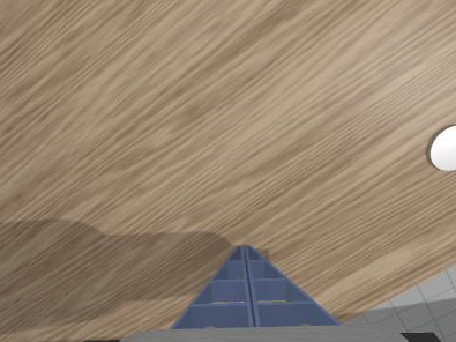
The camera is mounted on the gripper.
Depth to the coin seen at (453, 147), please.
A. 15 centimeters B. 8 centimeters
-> A. 15 centimeters
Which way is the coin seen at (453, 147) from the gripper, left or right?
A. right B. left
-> A. right
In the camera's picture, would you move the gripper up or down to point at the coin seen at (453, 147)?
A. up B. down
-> A. up
